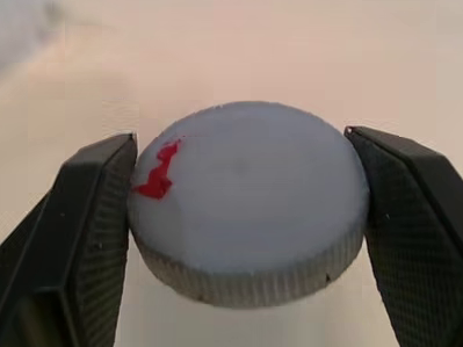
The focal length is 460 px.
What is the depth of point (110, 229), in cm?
7.4
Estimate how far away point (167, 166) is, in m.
0.09
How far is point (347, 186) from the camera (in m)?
0.08
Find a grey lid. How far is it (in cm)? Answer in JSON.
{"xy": [250, 199], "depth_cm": 8.3}
